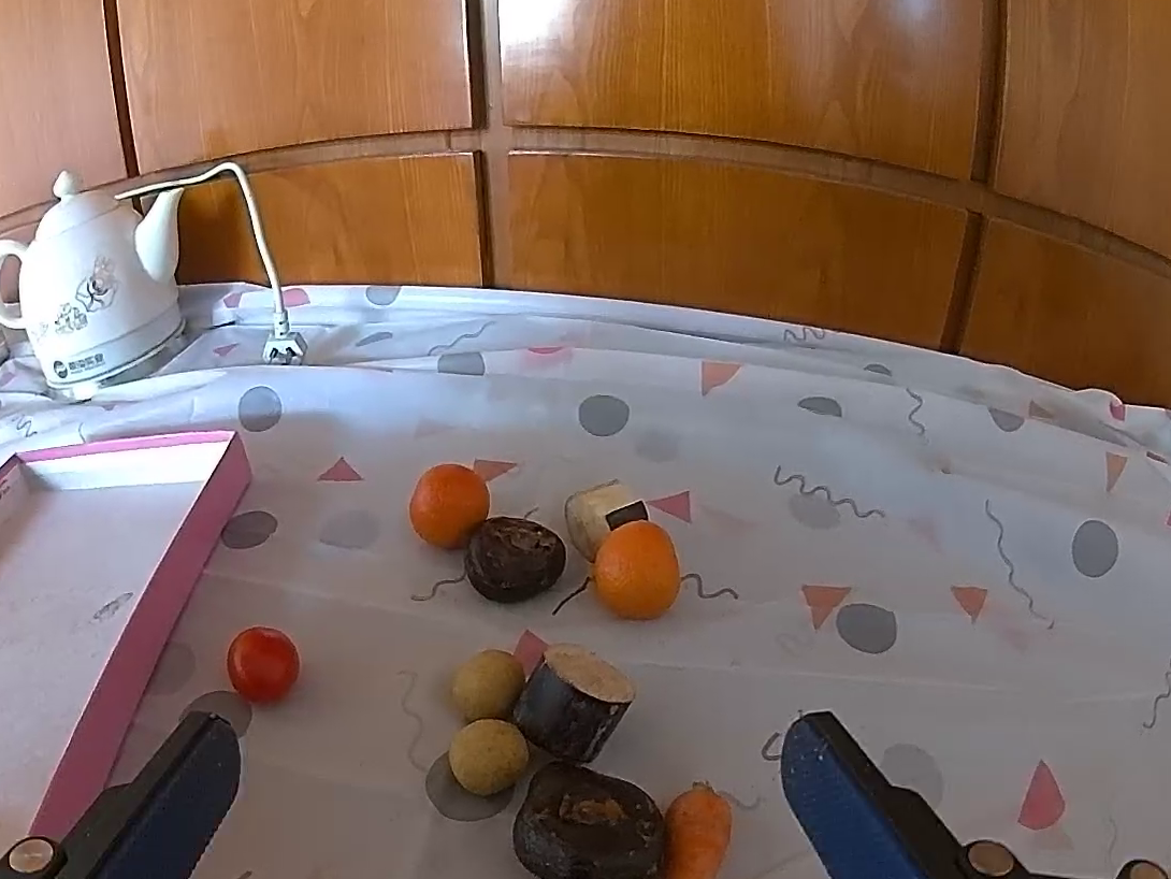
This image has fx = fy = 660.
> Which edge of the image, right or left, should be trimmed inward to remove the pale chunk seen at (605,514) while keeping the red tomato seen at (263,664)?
right
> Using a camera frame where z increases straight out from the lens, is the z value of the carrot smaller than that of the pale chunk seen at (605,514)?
yes
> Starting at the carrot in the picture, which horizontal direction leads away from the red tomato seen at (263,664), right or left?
right
